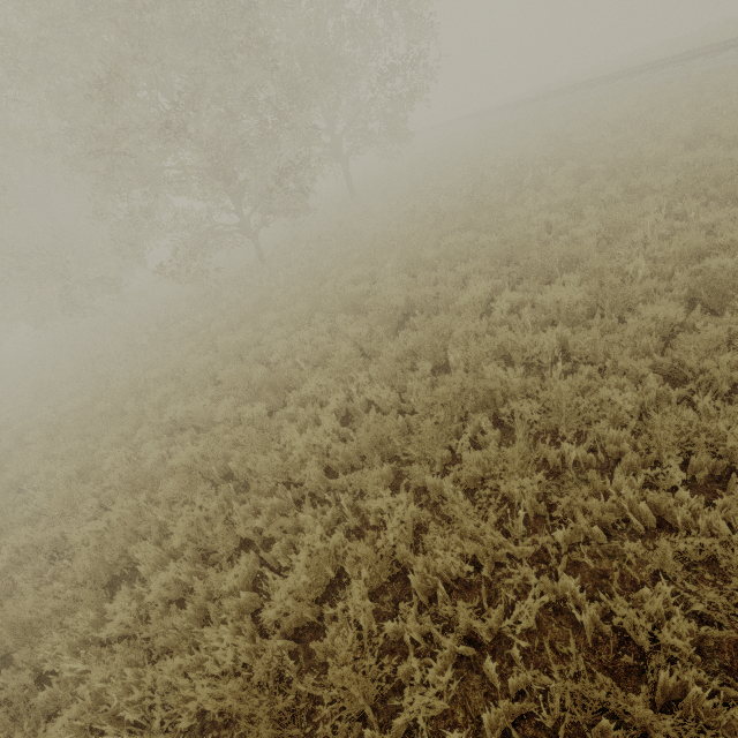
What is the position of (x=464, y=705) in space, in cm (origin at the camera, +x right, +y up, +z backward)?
(74, -260, -286)

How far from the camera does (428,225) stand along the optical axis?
1105cm

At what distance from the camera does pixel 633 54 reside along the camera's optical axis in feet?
88.9

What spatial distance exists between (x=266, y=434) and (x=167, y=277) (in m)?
10.8

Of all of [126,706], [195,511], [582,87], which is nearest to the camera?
[126,706]

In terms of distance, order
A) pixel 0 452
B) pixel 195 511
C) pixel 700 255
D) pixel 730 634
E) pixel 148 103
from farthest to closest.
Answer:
pixel 148 103, pixel 0 452, pixel 700 255, pixel 195 511, pixel 730 634

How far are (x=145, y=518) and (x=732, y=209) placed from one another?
35.4 feet

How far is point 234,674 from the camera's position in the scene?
12.0 ft

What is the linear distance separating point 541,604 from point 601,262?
5755 millimetres

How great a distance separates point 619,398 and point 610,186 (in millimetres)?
6946

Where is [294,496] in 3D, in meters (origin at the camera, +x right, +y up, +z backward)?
(-1.03, -1.77, -5.12)

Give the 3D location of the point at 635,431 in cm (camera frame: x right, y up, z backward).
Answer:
(300, -71, -414)

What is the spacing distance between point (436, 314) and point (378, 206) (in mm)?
10993

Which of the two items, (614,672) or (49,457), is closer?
(614,672)

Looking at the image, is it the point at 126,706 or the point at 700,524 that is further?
the point at 126,706

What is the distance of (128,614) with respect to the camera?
4238mm

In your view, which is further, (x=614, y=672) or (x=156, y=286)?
(x=156, y=286)

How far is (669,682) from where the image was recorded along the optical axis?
238cm

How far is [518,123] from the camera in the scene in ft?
72.0

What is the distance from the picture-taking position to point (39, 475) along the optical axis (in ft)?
24.2

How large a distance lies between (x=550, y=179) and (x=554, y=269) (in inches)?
225

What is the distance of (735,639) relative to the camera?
2615mm

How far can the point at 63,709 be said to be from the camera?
3.59 meters
